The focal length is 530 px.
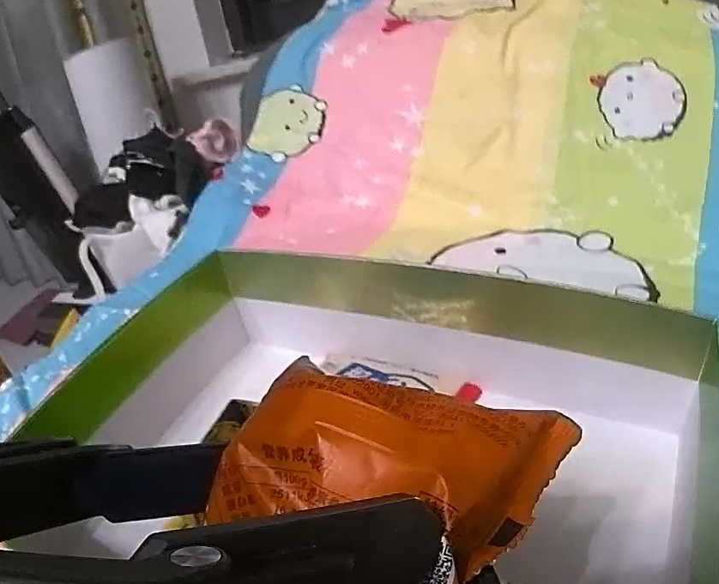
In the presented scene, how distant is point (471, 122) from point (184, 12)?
3.164 feet

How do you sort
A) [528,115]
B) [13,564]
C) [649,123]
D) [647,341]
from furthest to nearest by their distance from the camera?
[528,115], [649,123], [647,341], [13,564]

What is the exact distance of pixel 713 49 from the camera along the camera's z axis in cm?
34.5

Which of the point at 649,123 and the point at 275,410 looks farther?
the point at 649,123

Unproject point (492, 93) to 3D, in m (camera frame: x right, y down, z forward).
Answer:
(0.110, -0.174, 0.423)

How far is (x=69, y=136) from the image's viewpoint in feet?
4.060

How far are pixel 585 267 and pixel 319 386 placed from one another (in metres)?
0.300

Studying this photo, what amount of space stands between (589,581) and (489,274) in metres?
0.136

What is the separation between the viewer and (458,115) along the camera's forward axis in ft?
1.429

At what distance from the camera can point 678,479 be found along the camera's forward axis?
7.52 inches

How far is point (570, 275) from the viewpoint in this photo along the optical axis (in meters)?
0.350

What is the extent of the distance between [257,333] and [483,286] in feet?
0.500

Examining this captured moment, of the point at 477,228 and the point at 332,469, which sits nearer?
the point at 332,469

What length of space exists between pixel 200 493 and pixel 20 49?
151.9 centimetres

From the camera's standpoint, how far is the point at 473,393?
0.262 meters

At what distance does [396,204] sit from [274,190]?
0.116 meters

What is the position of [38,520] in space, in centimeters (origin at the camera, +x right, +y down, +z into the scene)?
(-7.7, 4.9, 10.0)

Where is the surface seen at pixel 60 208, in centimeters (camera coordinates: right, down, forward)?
(-71.4, -24.0, 113.6)

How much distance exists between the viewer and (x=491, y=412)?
0.385 ft

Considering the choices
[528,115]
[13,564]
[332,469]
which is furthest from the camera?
[528,115]

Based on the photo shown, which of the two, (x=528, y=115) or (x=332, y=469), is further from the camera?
(x=528, y=115)

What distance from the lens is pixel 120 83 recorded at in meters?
0.906

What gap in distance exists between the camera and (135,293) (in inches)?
15.90
